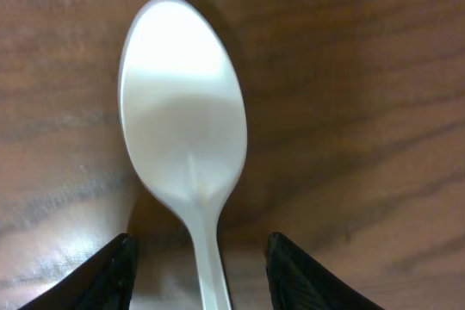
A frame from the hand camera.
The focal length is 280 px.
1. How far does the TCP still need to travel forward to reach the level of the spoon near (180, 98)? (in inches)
0.6 inches.
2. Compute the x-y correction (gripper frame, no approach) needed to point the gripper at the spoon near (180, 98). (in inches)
Left 0.2 inches, up 2.0 inches.
